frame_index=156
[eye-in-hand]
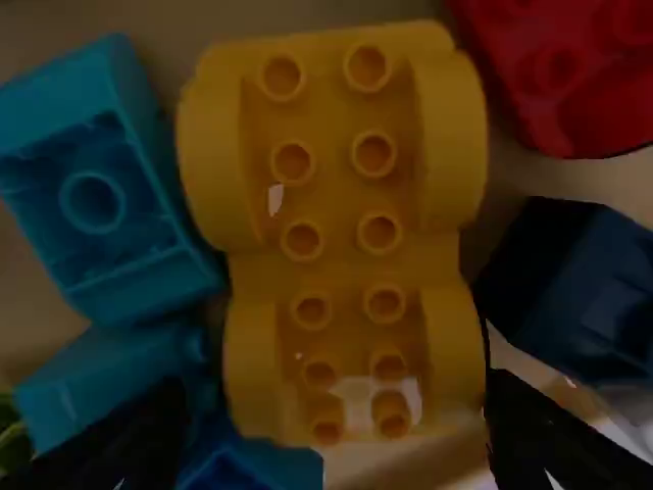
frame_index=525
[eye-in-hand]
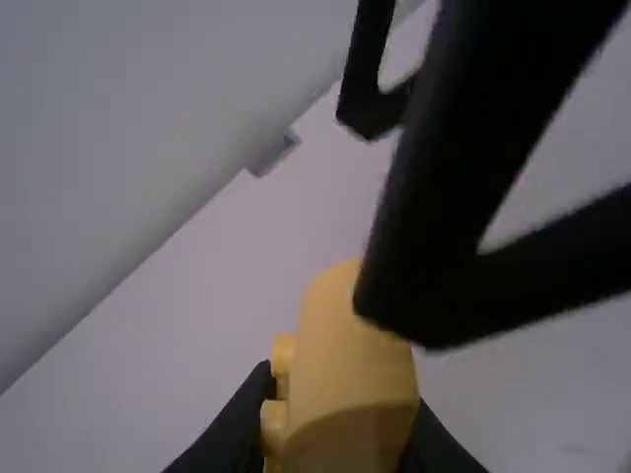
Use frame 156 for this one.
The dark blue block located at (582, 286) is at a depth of 7.9 centimeters.
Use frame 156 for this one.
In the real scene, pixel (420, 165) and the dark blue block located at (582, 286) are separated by 4.1 centimeters, point to point.
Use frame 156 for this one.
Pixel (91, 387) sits 8.9 centimeters from the camera.
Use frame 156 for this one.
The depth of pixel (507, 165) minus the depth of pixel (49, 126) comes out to 2.2 centimeters.
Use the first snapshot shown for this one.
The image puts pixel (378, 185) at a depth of 8.0 centimeters.
